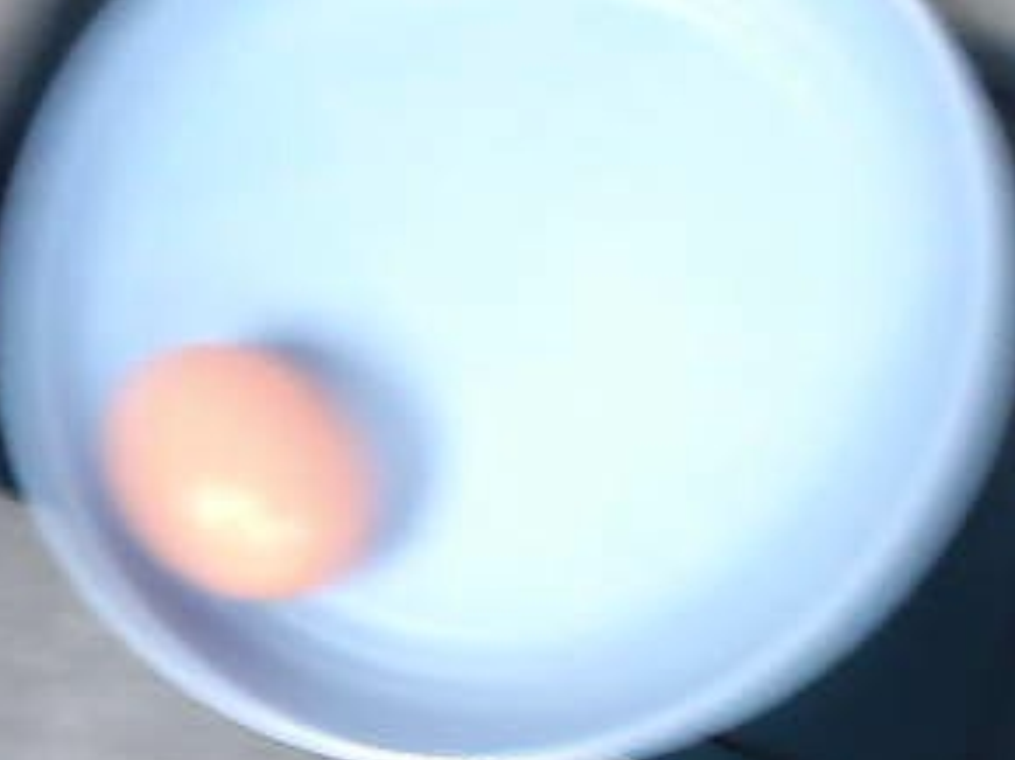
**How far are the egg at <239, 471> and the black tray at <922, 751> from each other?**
13.7 cm.

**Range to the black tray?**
29.4 cm.

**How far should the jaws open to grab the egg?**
5.4 cm.

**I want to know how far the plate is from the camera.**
33.8 cm.

